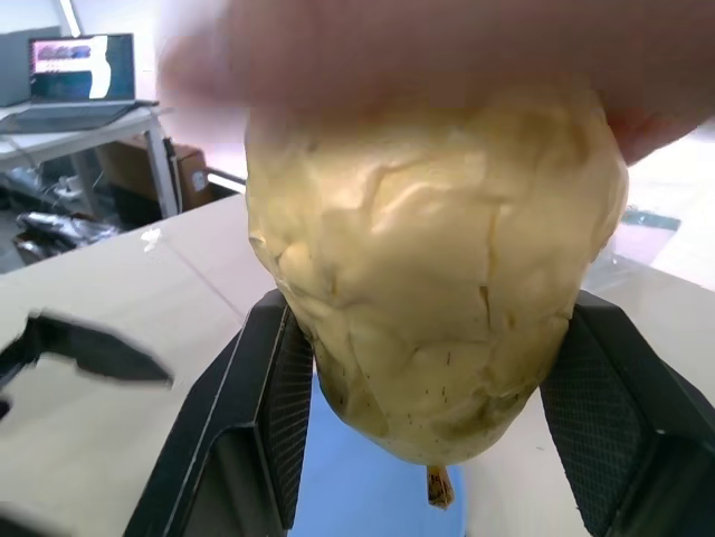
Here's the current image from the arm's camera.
The vector from point (585, 403) to the fruit at pixel (430, 280) has a length of 35mm.
The straight-line distance between point (296, 309) and point (514, 309) is 34mm.
From the lens, the fruit at pixel (430, 280) is about 58mm away.
From the lens, point (296, 309) is about 73mm away.
Measured point to point, point (531, 392) and point (429, 359) are 23mm apart.
Point (350, 311) is at a depth of 64mm.
The direct distance between point (503, 114) and point (350, 311) works out to 34mm.
The scene depth at point (531, 392) is 76mm.
